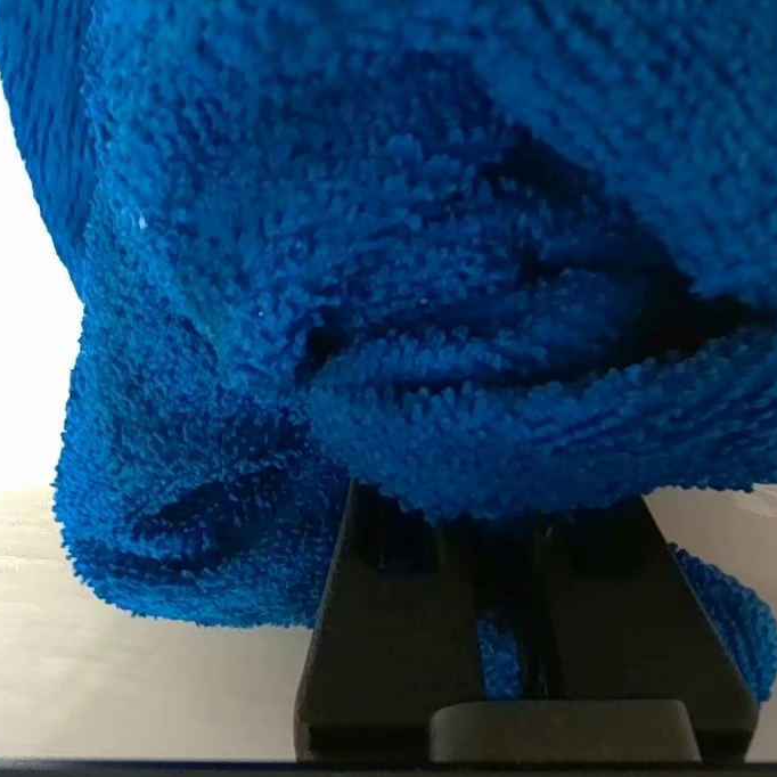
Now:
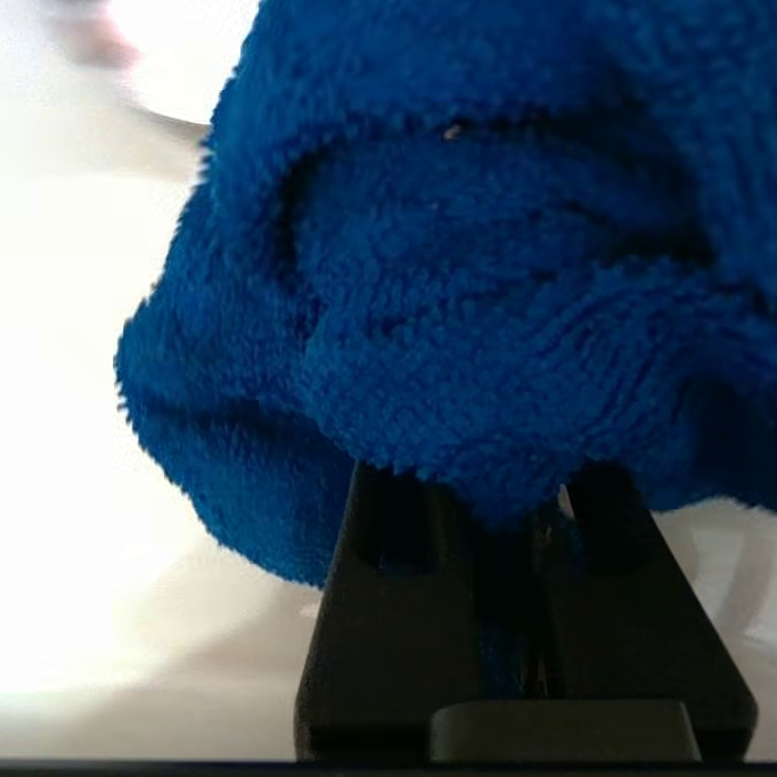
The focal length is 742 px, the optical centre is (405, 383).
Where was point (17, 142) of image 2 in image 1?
out of view
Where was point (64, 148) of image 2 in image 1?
out of view
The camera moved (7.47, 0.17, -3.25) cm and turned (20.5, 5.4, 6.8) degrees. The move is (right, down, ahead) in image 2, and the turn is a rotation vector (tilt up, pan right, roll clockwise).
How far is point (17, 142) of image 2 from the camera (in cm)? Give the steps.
Match in image 1: out of view, so can't triangulate
Depth ≈ 17.9 cm
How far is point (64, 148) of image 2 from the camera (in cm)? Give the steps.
Match in image 1: out of view, so can't triangulate
Depth ≈ 17.8 cm
